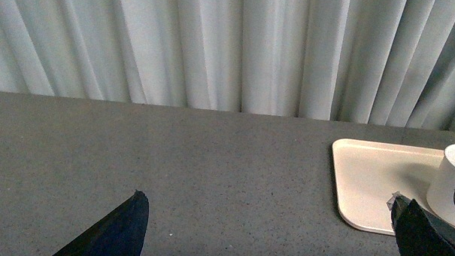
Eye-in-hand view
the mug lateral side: right
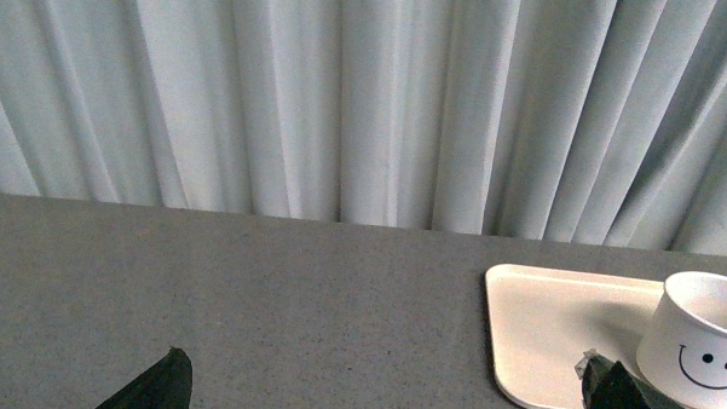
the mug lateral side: right
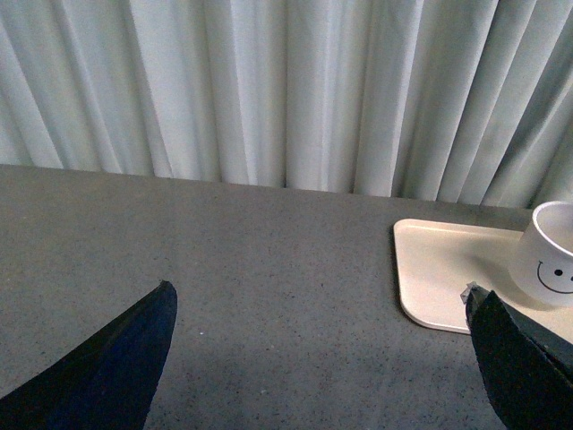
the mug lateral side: right
